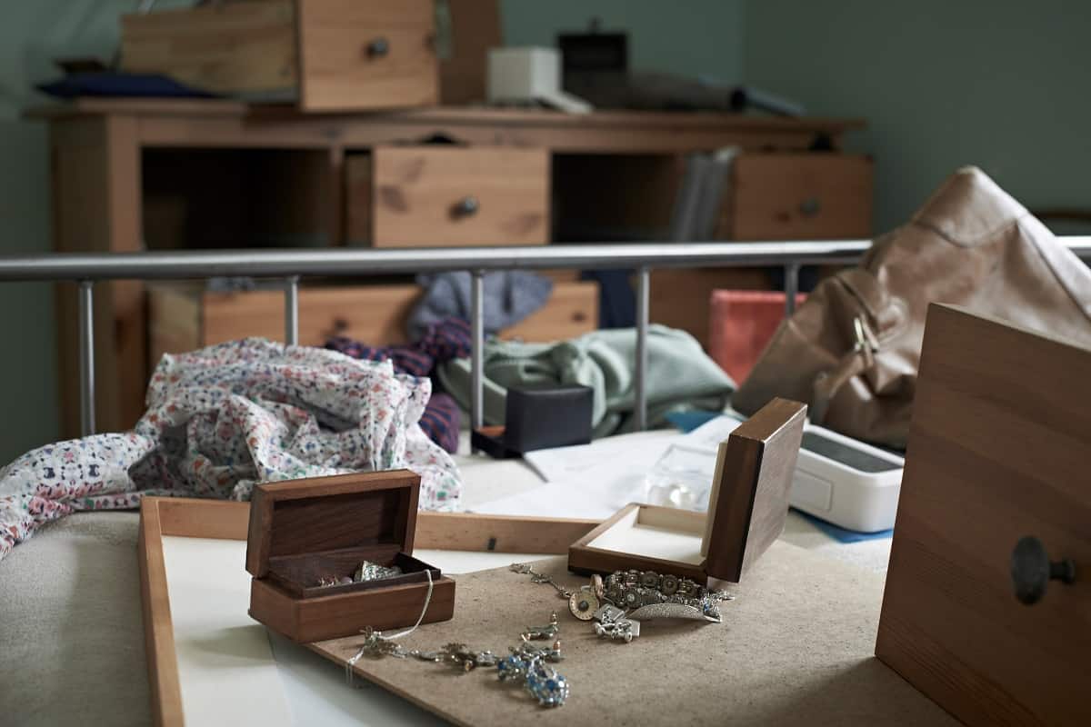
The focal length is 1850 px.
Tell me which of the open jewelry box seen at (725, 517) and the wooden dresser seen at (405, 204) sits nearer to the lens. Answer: Closer: the open jewelry box
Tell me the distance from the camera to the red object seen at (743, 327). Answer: It's about 2.59m away.
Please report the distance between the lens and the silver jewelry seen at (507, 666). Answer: 1.51m.
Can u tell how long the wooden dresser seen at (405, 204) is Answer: It measures roughly 1.53m.
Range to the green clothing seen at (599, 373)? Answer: The depth is 2.36m.
